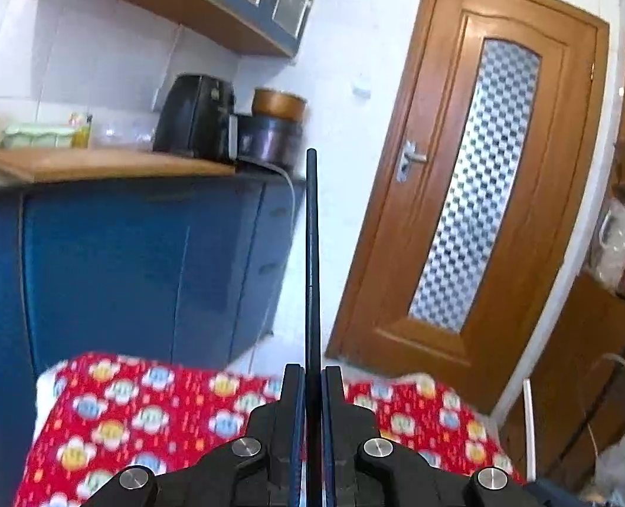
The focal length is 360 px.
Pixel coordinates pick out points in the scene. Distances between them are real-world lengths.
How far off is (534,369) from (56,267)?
1621mm

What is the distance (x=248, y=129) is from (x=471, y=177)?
909mm

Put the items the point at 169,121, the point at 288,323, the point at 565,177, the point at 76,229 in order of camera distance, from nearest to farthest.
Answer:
1. the point at 76,229
2. the point at 169,121
3. the point at 565,177
4. the point at 288,323

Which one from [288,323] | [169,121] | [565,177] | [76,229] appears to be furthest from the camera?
[288,323]

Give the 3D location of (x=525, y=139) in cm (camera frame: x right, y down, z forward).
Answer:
(85.9, -48.0, 125.0)

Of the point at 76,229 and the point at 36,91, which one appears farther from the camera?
the point at 36,91

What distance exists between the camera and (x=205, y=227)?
97.0 centimetres

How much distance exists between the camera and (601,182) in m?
1.112

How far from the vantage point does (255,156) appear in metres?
1.363

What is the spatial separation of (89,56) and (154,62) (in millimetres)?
302

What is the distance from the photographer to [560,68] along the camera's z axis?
44.29 inches

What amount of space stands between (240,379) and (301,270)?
120.6 cm

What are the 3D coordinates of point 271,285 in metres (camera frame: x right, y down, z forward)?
(-0.180, 0.139, 1.580)

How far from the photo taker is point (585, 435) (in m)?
0.595

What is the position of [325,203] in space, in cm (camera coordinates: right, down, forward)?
(5.6, -21.7, 157.8)

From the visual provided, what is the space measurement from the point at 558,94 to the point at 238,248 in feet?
4.656

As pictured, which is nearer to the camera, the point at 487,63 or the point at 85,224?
the point at 85,224

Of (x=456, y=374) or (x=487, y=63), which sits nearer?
(x=487, y=63)

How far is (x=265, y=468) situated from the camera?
7.4 cm

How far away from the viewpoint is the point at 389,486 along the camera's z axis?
6.6 cm

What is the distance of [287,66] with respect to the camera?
1.522 m

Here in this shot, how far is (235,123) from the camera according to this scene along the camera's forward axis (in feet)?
3.682

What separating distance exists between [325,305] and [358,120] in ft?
2.739
